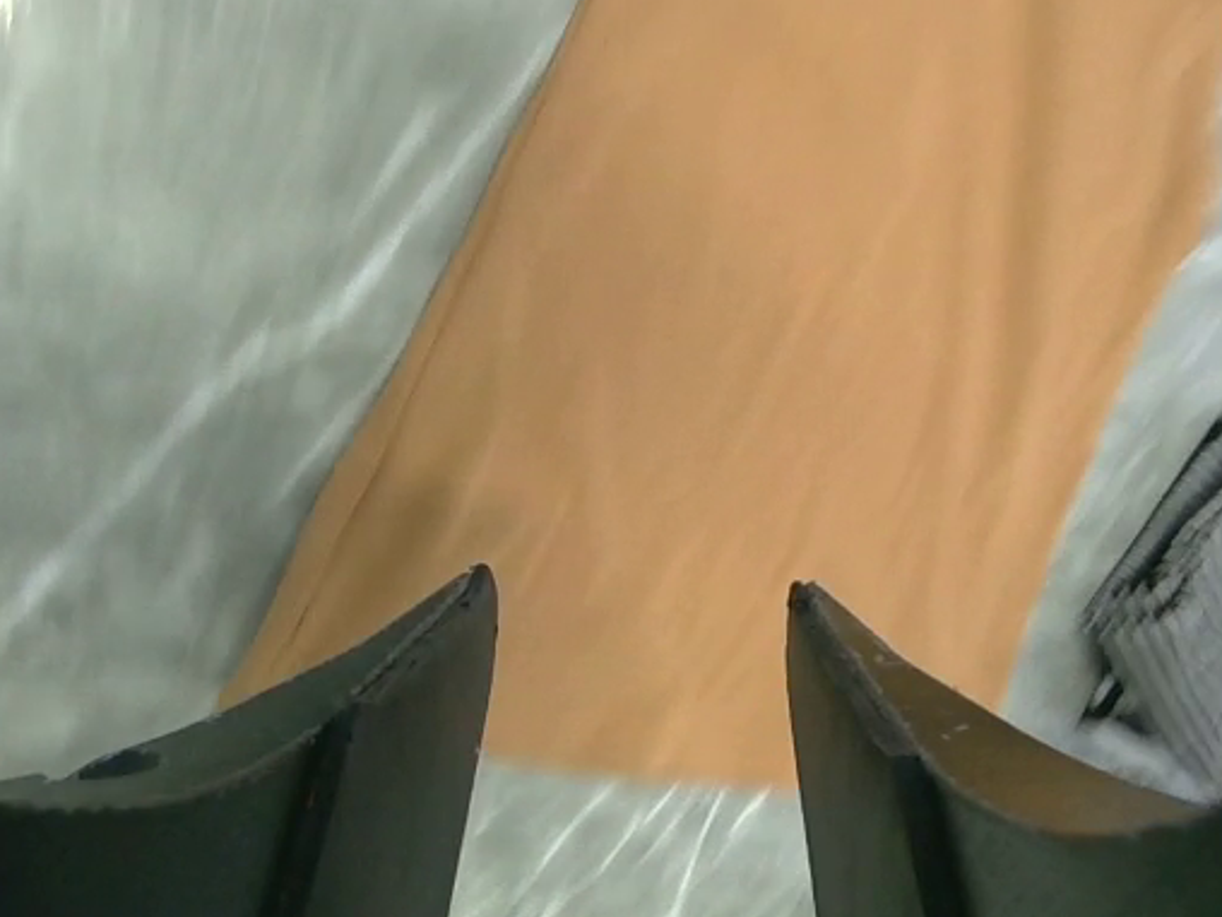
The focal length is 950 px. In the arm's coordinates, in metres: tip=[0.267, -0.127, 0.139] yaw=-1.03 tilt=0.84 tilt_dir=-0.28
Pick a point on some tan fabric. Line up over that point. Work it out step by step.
Tan fabric: at (838, 217)
Going straight down, the gripper lands at: (332, 415)
Offset right in the picture ≈ 0.185 m
Offset up in the picture ≈ 0.044 m
Picture right, in the arm's axes = (cos(yaw), sin(yaw)) = (cos(-1.03), sin(-1.03)) = (0.515, -0.857)
Picture up, in the arm's axes = (-sin(yaw), cos(yaw)) = (0.857, 0.515)
Move = offset right × picture right + offset up × picture up = 0.185 × (0.515, -0.857) + 0.044 × (0.857, 0.515) = (0.133, -0.136) m
New position = tip + move = (0.267, -0.127) + (0.133, -0.136) = (0.400, -0.263) m
Distance to move = √(0.133² + (-0.136)²) = 0.190 m
Already lined up (within 0.02 m)? 0.190 ≥ 0.02, so no
